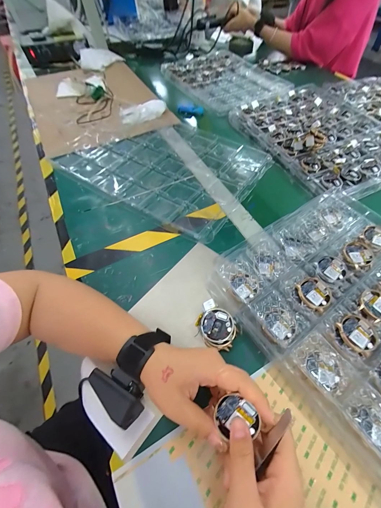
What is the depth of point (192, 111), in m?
0.684
